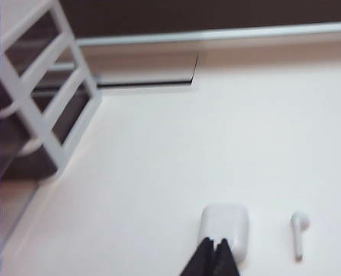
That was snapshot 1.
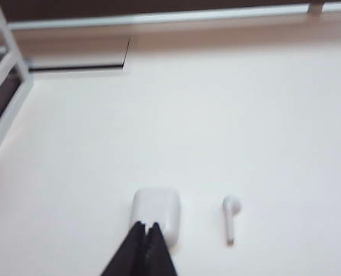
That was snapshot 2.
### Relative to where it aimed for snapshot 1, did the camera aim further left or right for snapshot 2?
Right.

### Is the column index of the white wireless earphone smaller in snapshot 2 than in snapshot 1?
Yes.

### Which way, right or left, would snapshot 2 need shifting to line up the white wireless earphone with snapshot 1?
Right.

